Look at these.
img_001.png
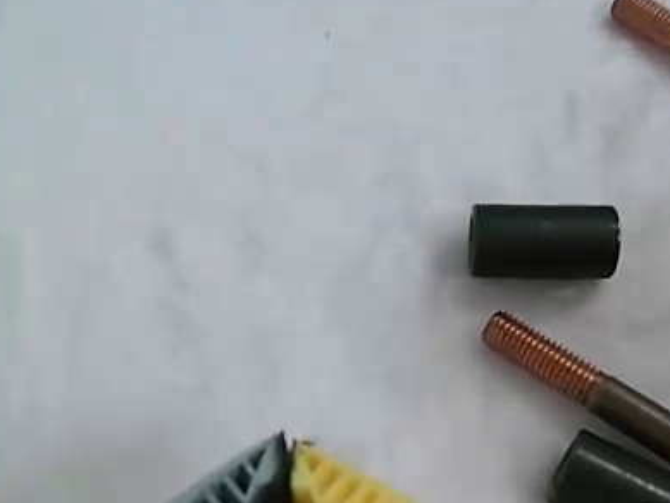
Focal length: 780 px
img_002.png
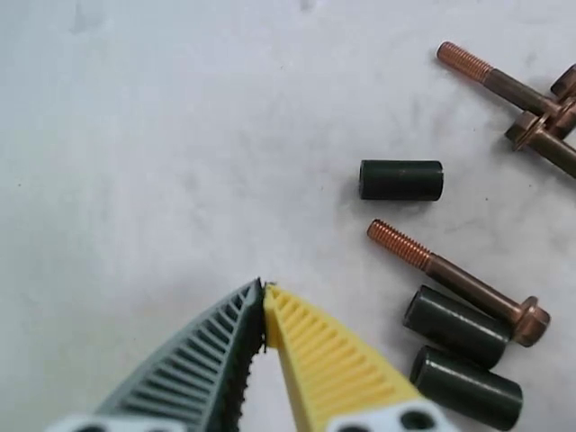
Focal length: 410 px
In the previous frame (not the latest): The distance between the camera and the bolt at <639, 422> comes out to 6.6 in.
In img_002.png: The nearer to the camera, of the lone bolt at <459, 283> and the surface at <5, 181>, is the lone bolt at <459, 283>.
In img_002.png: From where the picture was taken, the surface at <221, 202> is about 7.6 in away.
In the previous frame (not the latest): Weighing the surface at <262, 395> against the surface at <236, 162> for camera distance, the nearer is the surface at <262, 395>.
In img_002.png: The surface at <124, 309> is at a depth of 6.9 in.
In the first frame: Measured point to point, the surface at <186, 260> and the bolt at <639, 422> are 4.6 in apart.
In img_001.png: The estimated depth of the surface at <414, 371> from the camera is 7.4 in.
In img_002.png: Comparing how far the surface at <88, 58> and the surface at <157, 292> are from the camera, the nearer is the surface at <157, 292>.
